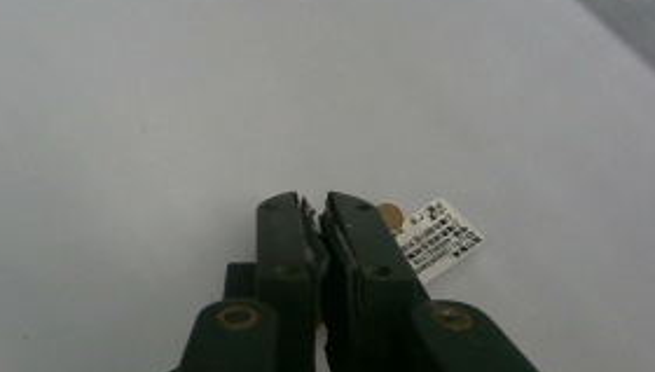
(1) closer one? the point at x=178, y=5 / the point at x=92, y=363
Solution: the point at x=92, y=363
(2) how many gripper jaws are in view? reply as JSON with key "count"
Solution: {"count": 2}
(3) Which is the closer of the two, the white printed tag at pixel x=440, y=237 or the point at x=447, y=328?
Solution: the point at x=447, y=328
(4) How long would a straight line from the white printed tag at pixel x=440, y=237 to the point at x=621, y=265 be?
Solution: 4.2 centimeters
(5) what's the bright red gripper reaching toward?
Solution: The gripper isn't bright red, it's a dark greenish-black, and there's a small brown round thing and a white piece with dark markings just beyond its right jaw.
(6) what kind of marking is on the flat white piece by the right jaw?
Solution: It has rows of small dark printed marks that look like text or code.
(7) how far is the point at x=92, y=363 from the point at x=447, y=328 in real life
Solution: 7.6 centimeters
